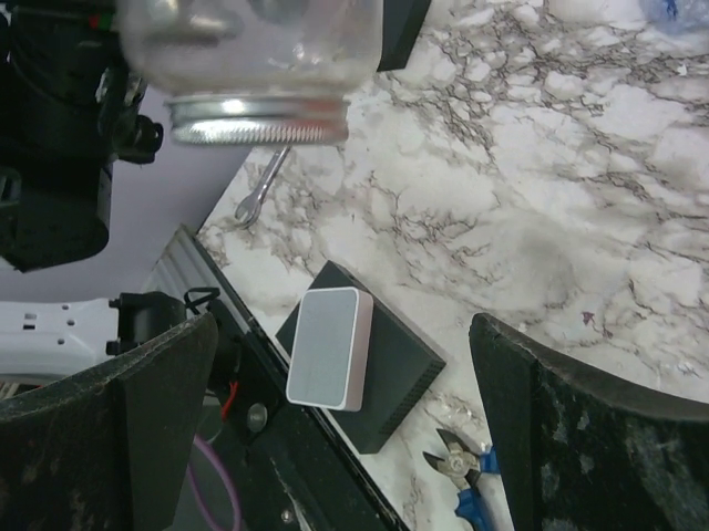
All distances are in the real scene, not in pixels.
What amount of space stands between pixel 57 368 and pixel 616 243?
46.3cm

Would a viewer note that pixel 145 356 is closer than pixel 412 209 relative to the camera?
Yes

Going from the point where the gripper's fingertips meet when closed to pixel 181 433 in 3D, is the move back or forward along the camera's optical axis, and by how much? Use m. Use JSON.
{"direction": "back", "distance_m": 0.028}

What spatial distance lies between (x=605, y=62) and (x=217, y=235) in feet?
1.666

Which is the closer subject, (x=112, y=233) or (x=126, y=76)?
(x=126, y=76)

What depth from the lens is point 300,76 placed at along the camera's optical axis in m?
0.112

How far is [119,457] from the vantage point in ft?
0.298

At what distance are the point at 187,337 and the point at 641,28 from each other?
1.349 ft

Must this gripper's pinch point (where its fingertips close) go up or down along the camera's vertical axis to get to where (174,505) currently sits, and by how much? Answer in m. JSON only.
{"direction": "down", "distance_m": 0.045}

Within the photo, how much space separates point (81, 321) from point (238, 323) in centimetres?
17.9

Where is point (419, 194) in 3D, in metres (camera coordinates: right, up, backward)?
(0.060, 0.073, -0.428)

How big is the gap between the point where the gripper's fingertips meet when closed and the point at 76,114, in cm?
16.6

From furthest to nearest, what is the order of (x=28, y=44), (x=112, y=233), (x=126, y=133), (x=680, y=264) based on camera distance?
(x=112, y=233) > (x=680, y=264) > (x=126, y=133) > (x=28, y=44)

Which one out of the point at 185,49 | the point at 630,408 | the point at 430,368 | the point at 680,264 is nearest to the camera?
the point at 630,408

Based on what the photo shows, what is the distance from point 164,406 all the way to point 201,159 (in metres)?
0.616

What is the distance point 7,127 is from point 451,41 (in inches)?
16.28

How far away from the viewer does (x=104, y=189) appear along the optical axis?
0.853ft

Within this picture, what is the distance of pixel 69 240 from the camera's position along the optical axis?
0.255 meters

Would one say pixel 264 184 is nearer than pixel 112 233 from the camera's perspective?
Yes

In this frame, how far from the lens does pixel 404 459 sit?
1.151ft

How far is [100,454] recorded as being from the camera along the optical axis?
84mm

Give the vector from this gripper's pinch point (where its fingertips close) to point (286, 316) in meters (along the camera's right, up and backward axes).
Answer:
(-0.075, -0.035, -0.339)

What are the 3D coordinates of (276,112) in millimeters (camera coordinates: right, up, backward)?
(-21, 41, -112)

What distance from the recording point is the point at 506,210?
14.37 inches

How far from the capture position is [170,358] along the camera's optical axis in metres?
0.115

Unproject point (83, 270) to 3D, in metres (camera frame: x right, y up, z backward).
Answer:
(-0.414, -0.003, -0.649)

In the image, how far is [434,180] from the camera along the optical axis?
0.421 metres
